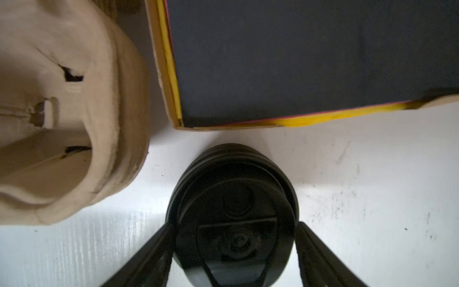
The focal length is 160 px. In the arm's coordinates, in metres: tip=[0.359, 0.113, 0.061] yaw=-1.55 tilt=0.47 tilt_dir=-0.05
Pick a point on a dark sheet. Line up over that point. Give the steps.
Dark sheet: at (268, 59)
Spot straight below the gripper: (232, 233)
Offset right in the image ≈ 0.021 m
Offset up in the image ≈ 0.096 m
Image right, in the arm's axes = (cos(yaw), sin(yaw)) = (cos(-1.55), sin(-1.55)) = (0.021, -1.000)
Image up, in the arm's axes = (-sin(yaw), cos(yaw)) = (1.000, 0.021)
Move = offset right × image right + offset up × image up = 0.021 × (0.021, -1.000) + 0.096 × (1.000, 0.021) = (0.096, -0.019) m
Goal = tip + move = (0.359, 0.113) + (0.096, -0.019) = (0.455, 0.094) m
Length of the move = √(0.096² + (-0.019)²) = 0.098 m
Already lined up (within 0.02 m)? 0.098 ≥ 0.02, so no
